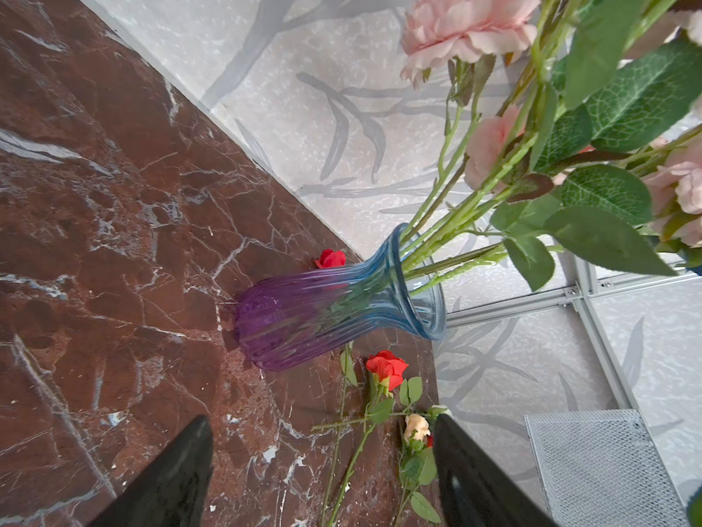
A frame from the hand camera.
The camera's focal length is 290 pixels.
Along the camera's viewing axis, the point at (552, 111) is thirteen centimetres out.
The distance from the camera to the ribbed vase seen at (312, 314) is twenty-nine centimetres.
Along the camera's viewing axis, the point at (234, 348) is thirty-four centimetres out.
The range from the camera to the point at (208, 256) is thirty-four centimetres.
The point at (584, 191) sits eighteen centimetres from the camera.
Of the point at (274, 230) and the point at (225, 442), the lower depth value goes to the point at (225, 442).
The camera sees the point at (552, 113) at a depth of thirteen centimetres.
